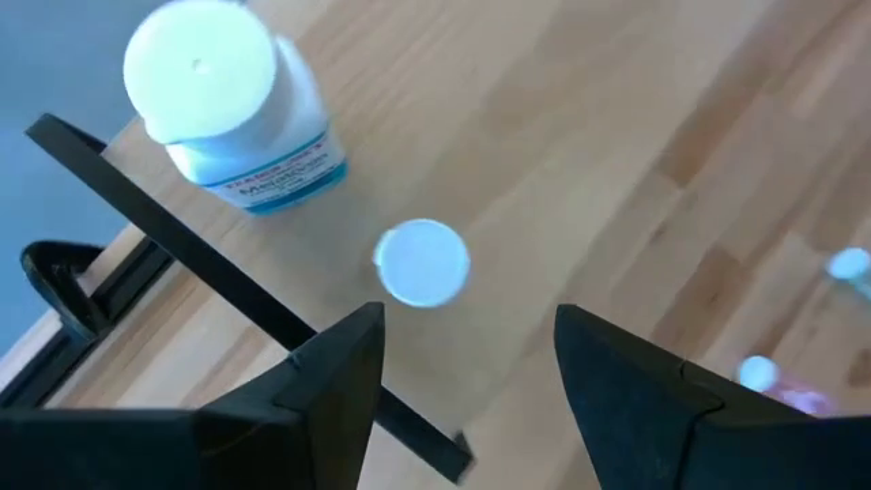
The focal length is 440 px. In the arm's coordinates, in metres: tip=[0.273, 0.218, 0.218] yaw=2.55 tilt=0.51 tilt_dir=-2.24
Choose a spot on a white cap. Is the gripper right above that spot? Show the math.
White cap: pixel (422, 253)
Spot straight below the gripper: (454, 324)
Error right in the picture ≈ -0.013 m
Error up in the picture ≈ 0.021 m
Picture right, in the arm's axes = (cos(yaw), sin(yaw)) = (cos(2.55), sin(2.55)) = (-0.830, 0.558)
Picture up, in the arm's axes = (-sin(yaw), cos(yaw)) = (-0.558, -0.830)
Move = error right * picture right + error up * picture up = -0.013 * (-0.830, 0.558) + 0.021 * (-0.558, -0.830) = (-0.001, -0.025) m
Target = tip + move = (0.273, 0.218) + (-0.001, -0.025) = (0.272, 0.193) m
Length of the move = sqrt((-0.001)^2 + (-0.025)^2) = 0.025 m
Lined up (within 0.02 m)? 0.025 >= 0.02, so no
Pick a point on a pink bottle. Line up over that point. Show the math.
Pink bottle: pixel (760, 376)
Spot straight below the gripper: (454, 324)
Error right in the picture ≈ 0.241 m
Error up in the picture ≈ -0.042 m
Picture right, in the arm's axes = (cos(yaw), sin(yaw)) = (cos(2.55), sin(2.55)) = (-0.830, 0.558)
Picture up, in the arm's axes = (-sin(yaw), cos(yaw)) = (-0.558, -0.830)
Move = error right * picture right + error up * picture up = 0.241 * (-0.830, 0.558) + (-0.042) * (-0.558, -0.830) = (-0.177, 0.169) m
Target = tip + move = (0.273, 0.218) + (-0.177, 0.169) = (0.096, 0.387) m
Length of the move = sqrt((-0.177)^2 + 0.169^2) = 0.245 m
Lined up before moving (within 0.02 m)? 0.245 >= 0.02, so no
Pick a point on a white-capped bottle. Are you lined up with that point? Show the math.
White-capped bottle: pixel (219, 76)
Spot straight below the gripper: (454, 324)
Error right in the picture ≈ -0.065 m
Error up in the picture ≈ 0.063 m
Picture right, in the arm's axes = (cos(yaw), sin(yaw)) = (cos(2.55), sin(2.55)) = (-0.830, 0.558)
Picture up, in the arm's axes = (-sin(yaw), cos(yaw)) = (-0.558, -0.830)
Move = error right * picture right + error up * picture up = -0.065 * (-0.830, 0.558) + 0.063 * (-0.558, -0.830) = (0.019, -0.089) m
Target = tip + move = (0.273, 0.218) + (0.019, -0.089) = (0.292, 0.129) m
Length of the move = sqrt(0.019^2 + (-0.089)^2) = 0.091 m
Lined up (within 0.02 m)? 0.091 >= 0.02, so no
